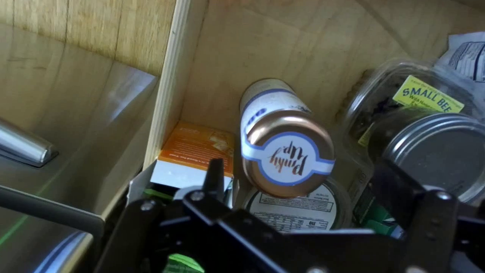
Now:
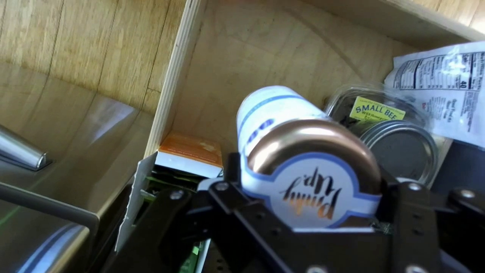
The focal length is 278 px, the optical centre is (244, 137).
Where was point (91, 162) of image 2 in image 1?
[101, 150]
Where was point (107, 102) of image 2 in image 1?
[126, 74]
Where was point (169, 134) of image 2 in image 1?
[175, 129]
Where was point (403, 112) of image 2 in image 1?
[461, 105]
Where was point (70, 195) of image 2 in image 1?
[75, 195]
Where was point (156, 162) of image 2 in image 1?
[152, 178]
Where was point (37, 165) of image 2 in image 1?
[40, 160]
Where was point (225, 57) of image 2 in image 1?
[239, 34]
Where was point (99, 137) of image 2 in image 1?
[115, 118]
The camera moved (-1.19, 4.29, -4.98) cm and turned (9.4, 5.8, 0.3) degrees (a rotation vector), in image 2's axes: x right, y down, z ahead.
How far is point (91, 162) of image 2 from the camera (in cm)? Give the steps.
In image 1: (101, 150)
Lens distortion: small
Without the rotation = (101, 150) rotated by (-9.4, -5.8, -0.3) degrees = (60, 200)
Parallax in y = 200 - 162 = 38 px
Pixels from centre = 200 - 137 = 63 px
Depth = (focal length · move down - pixels from centre · move ahead) / parallax = (278 · 4.29 - 63 · (-4.98)) / 38 = (1192.62 - (-313.74)) / 38 = 1506.36 / 38 = 39.6 cm
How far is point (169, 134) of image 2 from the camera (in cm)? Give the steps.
In image 1: (175, 129)
Lens distortion: small
Without the rotation = (175, 129) rotated by (-9.4, -5.8, -0.3) degrees = (143, 176)
Parallax in y = 176 - 134 = 42 px
Pixels from centre = 176 - 137 = 39 px
Depth = (focal length · move down - pixels from centre · move ahead) / parallax = (278 · 4.29 - 39 · (-4.98)) / 42 = (1192.62 - (-194.22)) / 42 = 1386.84 / 42 = 33.0 cm
